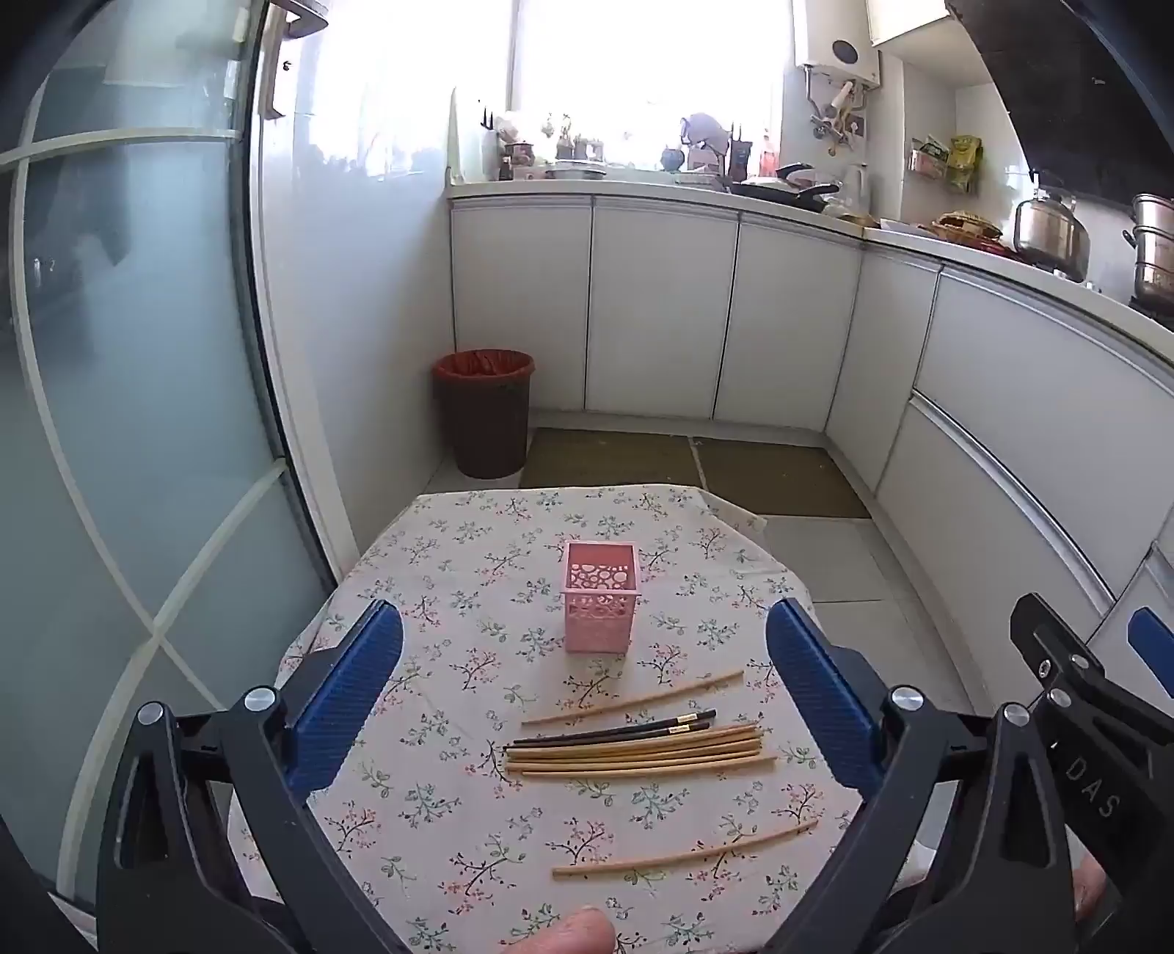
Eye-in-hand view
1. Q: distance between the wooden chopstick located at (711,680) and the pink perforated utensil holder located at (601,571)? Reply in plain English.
The distance separating the wooden chopstick located at (711,680) and the pink perforated utensil holder located at (601,571) is roughly 16.9 cm.
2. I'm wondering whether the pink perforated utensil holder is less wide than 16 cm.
Yep.
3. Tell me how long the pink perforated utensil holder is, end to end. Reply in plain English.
Measured end to end, the pink perforated utensil holder is approximately 12.1 cm.
